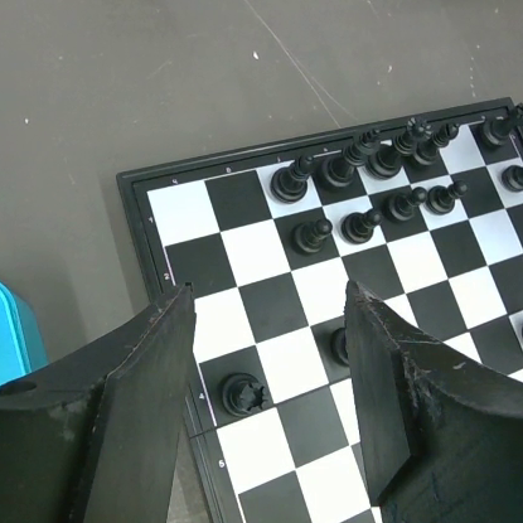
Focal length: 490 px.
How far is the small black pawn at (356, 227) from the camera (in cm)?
32.7
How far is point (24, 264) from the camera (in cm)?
28.9
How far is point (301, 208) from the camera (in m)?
0.322
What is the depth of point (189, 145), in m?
0.337
